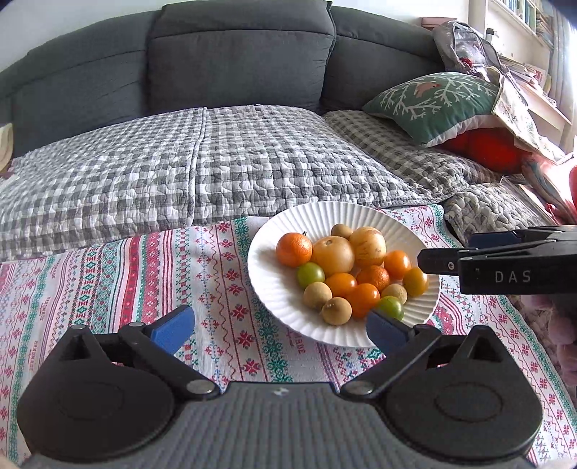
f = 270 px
If the image were rotated a full 360 degrees, which side would the green cushion at (433, 101) be on, right or left?
Answer:
Right
With sorted(objs, key=lambda o: o.x), would the patterned cloth at (126, 281) appear after or before a detection at the image's centre column?
Answer:
Before
The patterned cloth at (126, 281) would vanish from the frame earliest under a pan in which direction, right or left?
Answer:
Right
